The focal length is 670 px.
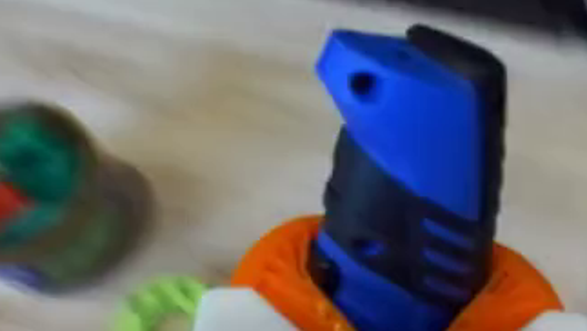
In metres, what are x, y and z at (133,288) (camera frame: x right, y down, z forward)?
(-0.133, 0.104, 0.581)

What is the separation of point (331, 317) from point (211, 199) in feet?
1.555

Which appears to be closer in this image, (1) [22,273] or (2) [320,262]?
(2) [320,262]

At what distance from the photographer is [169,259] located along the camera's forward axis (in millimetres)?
591

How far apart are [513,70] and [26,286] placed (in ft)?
1.576

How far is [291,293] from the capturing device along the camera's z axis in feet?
0.507

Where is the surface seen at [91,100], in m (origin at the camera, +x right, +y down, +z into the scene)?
(-0.195, -0.063, 0.691)

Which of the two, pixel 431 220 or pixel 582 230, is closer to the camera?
pixel 431 220

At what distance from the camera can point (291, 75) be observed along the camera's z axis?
26.56 inches

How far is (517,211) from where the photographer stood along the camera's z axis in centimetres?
56.8

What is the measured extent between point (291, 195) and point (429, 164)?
454mm

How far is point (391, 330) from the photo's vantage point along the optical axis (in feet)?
0.531

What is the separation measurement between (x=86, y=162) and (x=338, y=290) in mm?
414

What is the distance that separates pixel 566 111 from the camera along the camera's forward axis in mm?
613

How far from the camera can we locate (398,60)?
0.508ft

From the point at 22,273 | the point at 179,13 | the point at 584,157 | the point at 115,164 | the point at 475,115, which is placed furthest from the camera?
the point at 179,13

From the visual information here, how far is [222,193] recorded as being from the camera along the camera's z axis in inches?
24.29

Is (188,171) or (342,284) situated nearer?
(342,284)

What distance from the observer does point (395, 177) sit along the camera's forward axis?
0.517 ft

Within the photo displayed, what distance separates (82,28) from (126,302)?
317 millimetres

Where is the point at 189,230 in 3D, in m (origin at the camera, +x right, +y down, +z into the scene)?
(-0.089, 0.057, 0.602)

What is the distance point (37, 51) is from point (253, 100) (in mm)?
238

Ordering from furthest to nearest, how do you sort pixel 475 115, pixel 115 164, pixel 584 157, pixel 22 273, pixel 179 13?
pixel 179 13 > pixel 115 164 > pixel 584 157 > pixel 22 273 > pixel 475 115
